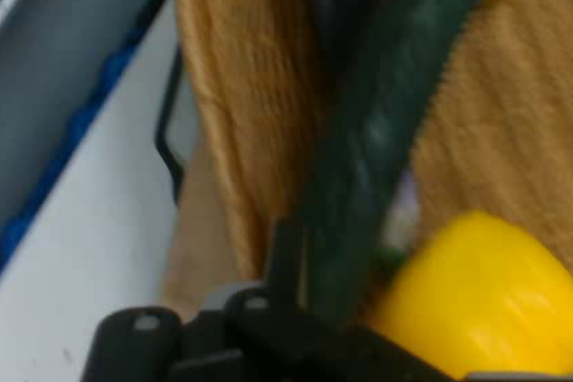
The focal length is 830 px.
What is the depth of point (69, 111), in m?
0.725
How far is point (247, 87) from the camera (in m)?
0.390
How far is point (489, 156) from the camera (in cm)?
39.6
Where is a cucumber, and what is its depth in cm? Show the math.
Location: (389, 87)
Endpoints: (371, 19), (450, 50)
Size in the image = √((450 - 371)² + (50 - 19)²) = 85 px
Physical size ≈ 3.3 cm
Distance = focal length · physical size / size in the image = 830 · 3.3 / 85 = 32.2 cm
